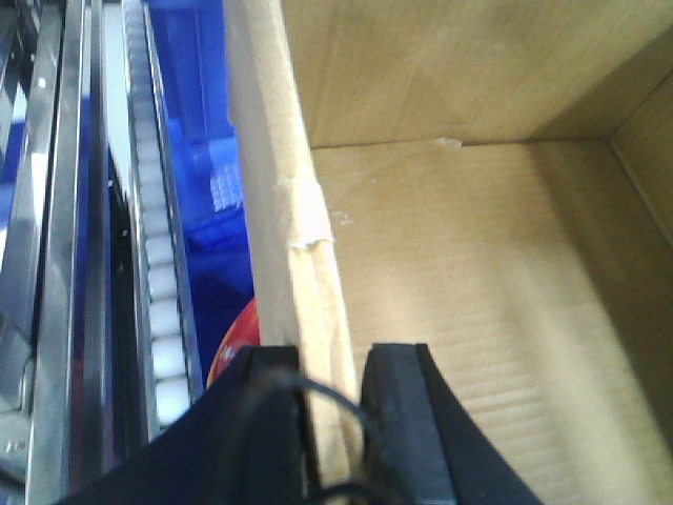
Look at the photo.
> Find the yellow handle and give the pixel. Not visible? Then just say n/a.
n/a
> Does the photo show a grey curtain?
No
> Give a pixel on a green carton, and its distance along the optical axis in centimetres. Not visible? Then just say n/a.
n/a
